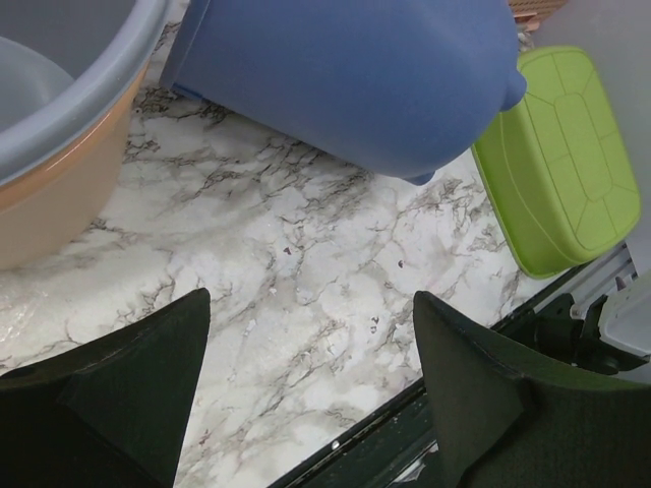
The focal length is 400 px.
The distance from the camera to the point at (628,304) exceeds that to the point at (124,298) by 2.6 in.
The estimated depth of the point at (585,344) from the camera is 19.6 in.
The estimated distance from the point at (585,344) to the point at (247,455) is 16.8 in.
